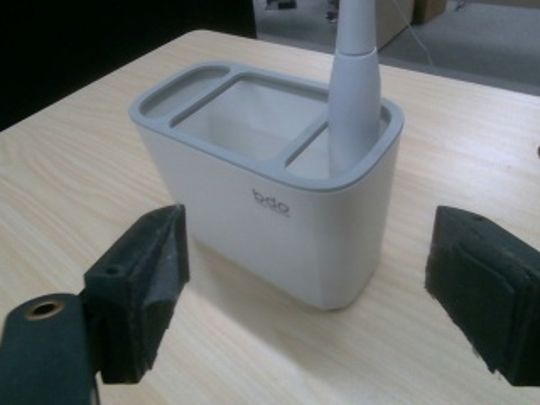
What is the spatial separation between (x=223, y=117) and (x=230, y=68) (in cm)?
3.3

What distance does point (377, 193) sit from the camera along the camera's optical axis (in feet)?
0.574

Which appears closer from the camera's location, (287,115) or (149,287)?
(149,287)

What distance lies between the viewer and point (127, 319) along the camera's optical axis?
0.066 meters

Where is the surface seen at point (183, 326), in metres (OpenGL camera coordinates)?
(-0.057, -0.081, -0.239)

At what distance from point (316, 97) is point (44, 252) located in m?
0.252

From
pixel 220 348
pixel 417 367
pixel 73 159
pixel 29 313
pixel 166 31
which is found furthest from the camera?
pixel 166 31

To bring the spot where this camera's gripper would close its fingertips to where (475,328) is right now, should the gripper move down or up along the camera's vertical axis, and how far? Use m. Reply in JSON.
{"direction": "down", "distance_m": 0.021}

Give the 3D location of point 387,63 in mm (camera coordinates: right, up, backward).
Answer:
(558, 664, -1733)

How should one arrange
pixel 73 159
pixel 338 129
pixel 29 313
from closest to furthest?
pixel 29 313 < pixel 338 129 < pixel 73 159

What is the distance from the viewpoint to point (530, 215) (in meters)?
0.262

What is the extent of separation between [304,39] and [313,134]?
2049 millimetres

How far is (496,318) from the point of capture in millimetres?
72

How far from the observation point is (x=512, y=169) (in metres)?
0.296

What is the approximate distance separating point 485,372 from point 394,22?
1.944m

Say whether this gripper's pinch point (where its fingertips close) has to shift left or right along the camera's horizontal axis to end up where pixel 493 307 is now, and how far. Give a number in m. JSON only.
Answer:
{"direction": "right", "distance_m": 0.035}

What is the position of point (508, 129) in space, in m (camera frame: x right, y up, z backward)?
(0.219, 0.067, -0.331)

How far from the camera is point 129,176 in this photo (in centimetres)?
35.7

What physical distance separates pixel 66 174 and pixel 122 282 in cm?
35.9

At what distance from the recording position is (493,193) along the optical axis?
0.924 ft

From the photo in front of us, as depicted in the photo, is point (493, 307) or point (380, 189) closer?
point (493, 307)

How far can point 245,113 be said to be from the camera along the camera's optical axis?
0.844 ft

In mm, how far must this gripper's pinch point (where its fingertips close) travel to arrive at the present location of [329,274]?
93

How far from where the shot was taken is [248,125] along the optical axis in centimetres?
26.5

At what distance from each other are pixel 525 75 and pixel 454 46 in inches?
14.86

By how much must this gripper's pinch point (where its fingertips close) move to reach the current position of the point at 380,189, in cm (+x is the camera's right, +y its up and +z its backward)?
(4.4, 1.3, -6.6)

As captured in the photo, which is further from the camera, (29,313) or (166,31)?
(166,31)
